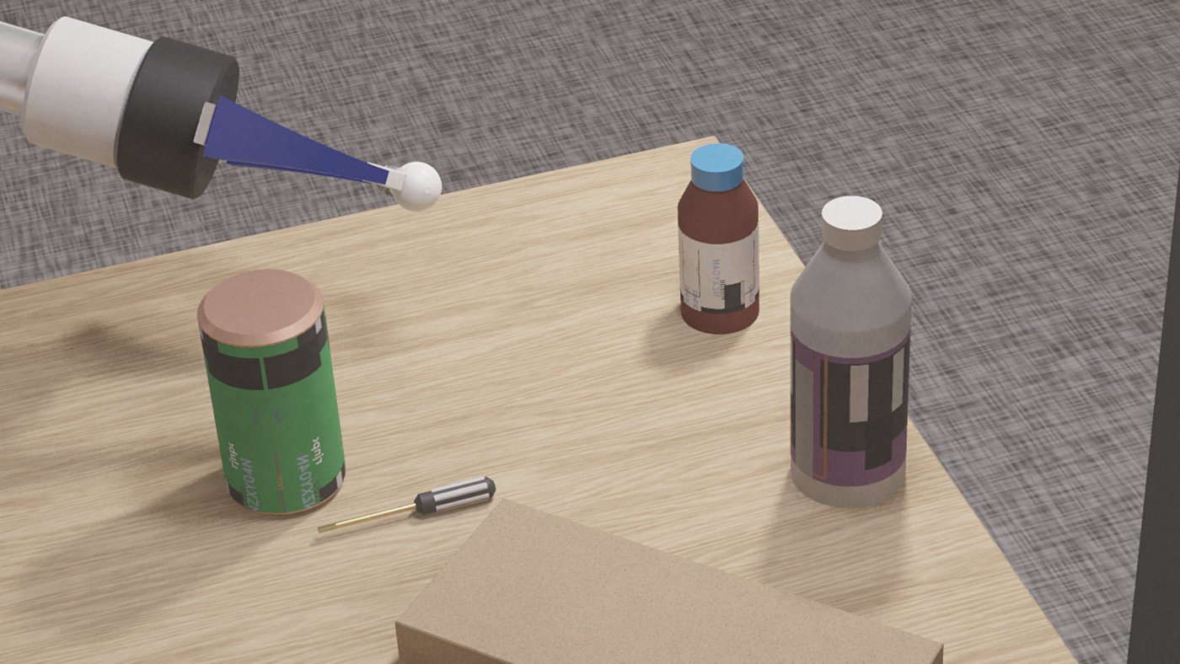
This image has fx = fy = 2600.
1. distance the point at (497, 556) and the bulb at (416, 187)
Measure in m.
0.22 m
2. Who's farther from the camera here, the point at (12, 253) or the screwdriver at (431, 501)?
The point at (12, 253)
3. Can you estimate how far the screwdriver at (431, 501) is from the bottle at (718, 243) (m)?
0.23 m
4. Which one is more distant from the lens: the point at (497, 556) or the point at (779, 304)?
The point at (779, 304)
5. Note to self: check how much farther the point at (970, 5) is from the camera than the point at (718, 635). Measure in m.
1.79 m
6. Compare the depth of the bottle at (718, 243) and the point at (915, 382). Which is farther?
The point at (915, 382)
7. How far is the bulb at (416, 187) from me, looking through this camera (m)?
1.42 m
